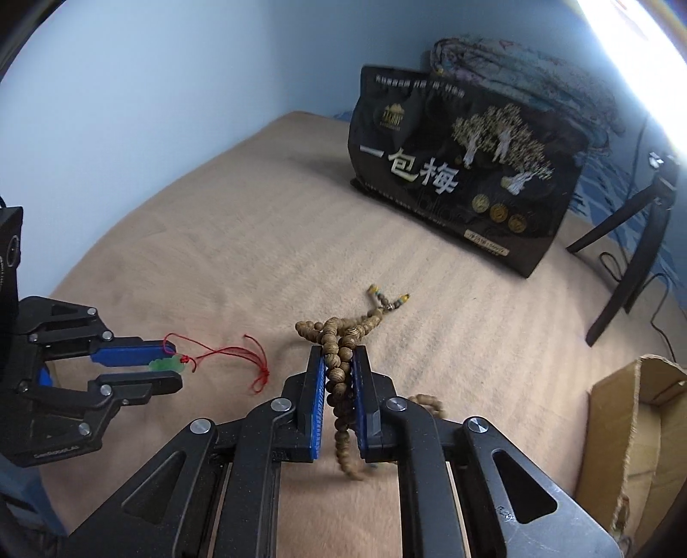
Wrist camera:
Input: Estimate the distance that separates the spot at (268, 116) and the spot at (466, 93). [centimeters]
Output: 41.7cm.
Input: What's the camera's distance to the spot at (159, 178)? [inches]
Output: 13.5in.
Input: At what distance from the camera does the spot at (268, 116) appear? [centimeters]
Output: 44.4cm.
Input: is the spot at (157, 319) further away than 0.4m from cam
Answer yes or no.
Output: No.
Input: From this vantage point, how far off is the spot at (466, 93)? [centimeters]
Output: 16.4cm.
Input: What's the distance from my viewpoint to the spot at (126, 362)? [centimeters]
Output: 12.0cm.
